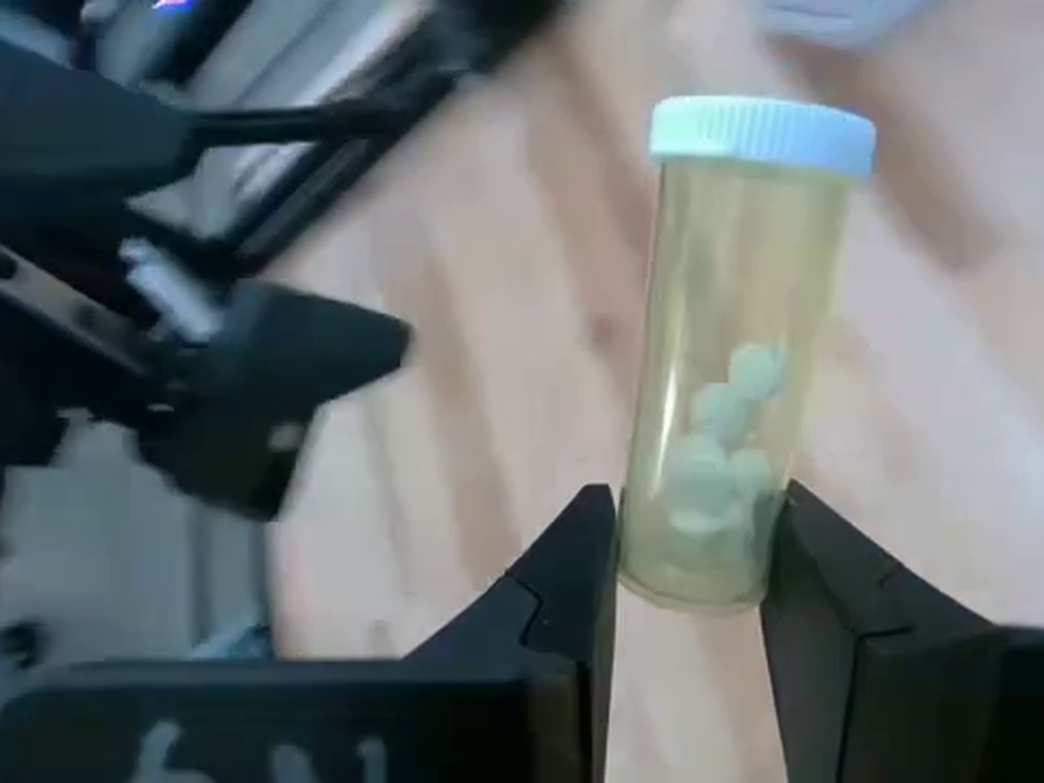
the white cap estimated length (cm): 2.6
depth of the small bottle near <762, 159> (cm): 8.0
